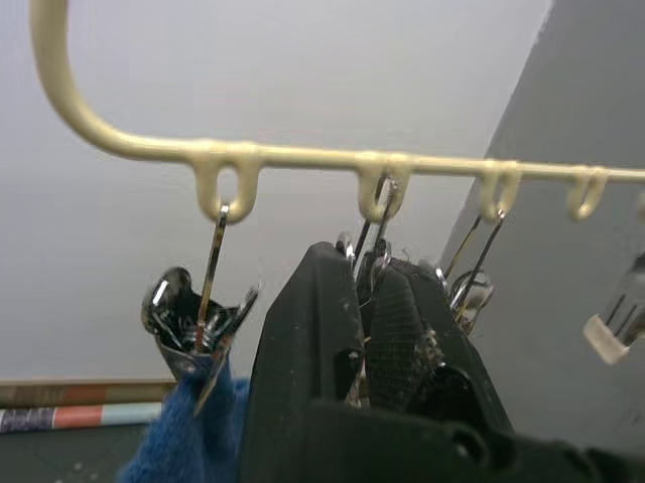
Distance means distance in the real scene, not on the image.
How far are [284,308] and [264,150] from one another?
50 millimetres

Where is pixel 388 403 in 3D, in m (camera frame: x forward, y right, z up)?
(0.072, 0.013, -0.030)

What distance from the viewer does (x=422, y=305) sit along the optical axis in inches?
2.99

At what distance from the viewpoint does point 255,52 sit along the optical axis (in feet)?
2.08

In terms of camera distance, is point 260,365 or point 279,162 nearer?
point 260,365

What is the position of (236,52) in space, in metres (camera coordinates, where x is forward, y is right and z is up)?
(0.626, -0.131, 0.297)

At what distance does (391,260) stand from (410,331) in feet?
0.09

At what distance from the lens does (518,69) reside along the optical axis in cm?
77.7

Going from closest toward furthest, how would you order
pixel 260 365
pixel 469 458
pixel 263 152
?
pixel 469 458 < pixel 260 365 < pixel 263 152

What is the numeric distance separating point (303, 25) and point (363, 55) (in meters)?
0.12

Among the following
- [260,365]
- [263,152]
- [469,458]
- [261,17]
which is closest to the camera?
[469,458]

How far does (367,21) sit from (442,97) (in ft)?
0.72

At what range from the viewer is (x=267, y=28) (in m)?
0.61

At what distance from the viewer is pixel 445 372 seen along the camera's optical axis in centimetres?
6.4

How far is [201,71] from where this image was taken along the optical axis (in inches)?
24.93

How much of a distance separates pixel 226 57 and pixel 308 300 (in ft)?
2.13

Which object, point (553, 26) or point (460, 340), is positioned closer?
point (460, 340)

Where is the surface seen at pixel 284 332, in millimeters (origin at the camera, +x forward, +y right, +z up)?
(69, -6, -16)

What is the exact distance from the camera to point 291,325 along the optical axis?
0.225ft

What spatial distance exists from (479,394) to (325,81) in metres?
0.70

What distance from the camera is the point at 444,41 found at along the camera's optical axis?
0.71 meters

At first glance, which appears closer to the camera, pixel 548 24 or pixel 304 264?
pixel 304 264

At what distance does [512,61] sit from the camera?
2.511 feet
